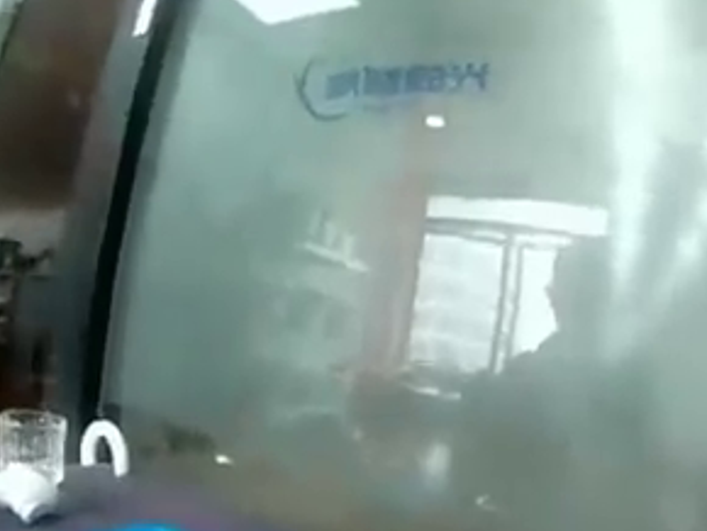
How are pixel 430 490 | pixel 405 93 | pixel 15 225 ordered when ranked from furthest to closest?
pixel 15 225
pixel 405 93
pixel 430 490

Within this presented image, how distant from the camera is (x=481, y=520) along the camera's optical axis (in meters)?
0.442

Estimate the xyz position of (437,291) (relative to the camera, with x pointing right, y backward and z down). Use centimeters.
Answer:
(8.3, -50.6, 2.4)

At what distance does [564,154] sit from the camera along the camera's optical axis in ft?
1.546

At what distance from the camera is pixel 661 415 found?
389 millimetres

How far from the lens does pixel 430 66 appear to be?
0.551 m

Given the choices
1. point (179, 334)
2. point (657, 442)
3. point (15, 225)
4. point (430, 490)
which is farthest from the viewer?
point (15, 225)

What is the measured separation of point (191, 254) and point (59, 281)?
24.8 centimetres

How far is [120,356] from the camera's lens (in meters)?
0.699

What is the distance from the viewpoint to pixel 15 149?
42.94 inches

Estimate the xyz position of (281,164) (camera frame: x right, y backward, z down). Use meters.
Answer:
(-0.084, -0.619, -0.125)

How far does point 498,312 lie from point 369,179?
0.199 meters

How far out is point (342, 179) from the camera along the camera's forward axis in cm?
57.6

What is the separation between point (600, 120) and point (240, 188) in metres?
0.429

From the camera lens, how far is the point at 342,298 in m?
0.552

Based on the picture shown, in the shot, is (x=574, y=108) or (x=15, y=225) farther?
(x=15, y=225)

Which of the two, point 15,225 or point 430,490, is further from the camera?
point 15,225

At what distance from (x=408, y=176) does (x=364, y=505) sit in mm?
349

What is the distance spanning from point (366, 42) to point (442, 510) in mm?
532

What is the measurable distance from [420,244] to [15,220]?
102.9cm

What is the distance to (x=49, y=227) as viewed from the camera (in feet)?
3.287

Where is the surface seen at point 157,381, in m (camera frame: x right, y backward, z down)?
(-0.268, -0.657, 0.153)

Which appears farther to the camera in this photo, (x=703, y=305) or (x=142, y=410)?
(x=142, y=410)
